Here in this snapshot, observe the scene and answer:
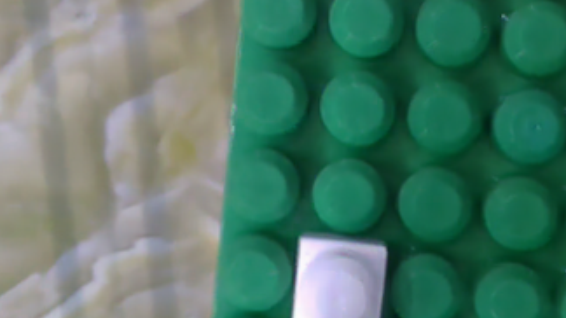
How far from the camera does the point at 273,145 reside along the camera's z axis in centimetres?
28.9

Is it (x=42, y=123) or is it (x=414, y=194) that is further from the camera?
(x=42, y=123)

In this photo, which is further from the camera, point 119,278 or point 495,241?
point 119,278

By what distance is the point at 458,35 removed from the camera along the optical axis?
0.274 m

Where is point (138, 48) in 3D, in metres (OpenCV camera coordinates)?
(-0.062, -0.048, 0.347)

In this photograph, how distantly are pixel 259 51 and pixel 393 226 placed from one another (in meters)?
0.081

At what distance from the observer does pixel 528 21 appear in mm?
273

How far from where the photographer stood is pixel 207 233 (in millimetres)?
351

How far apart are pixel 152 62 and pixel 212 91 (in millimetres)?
28

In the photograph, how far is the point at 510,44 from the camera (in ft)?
0.902

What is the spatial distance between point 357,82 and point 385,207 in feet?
0.152

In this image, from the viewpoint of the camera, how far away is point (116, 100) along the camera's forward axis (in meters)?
0.349

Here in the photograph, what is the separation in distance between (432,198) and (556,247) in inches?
2.02

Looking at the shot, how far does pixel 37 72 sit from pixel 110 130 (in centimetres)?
4.0

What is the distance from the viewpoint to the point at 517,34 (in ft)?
0.899

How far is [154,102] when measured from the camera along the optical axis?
348 mm

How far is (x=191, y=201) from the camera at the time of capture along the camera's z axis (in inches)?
13.81

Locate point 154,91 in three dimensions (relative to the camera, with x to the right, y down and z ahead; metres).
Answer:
(-0.056, -0.029, 0.348)

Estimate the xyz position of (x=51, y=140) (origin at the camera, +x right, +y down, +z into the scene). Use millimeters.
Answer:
(-100, -8, 352)

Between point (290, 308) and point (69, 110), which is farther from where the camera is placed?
point (69, 110)

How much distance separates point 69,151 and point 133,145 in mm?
28
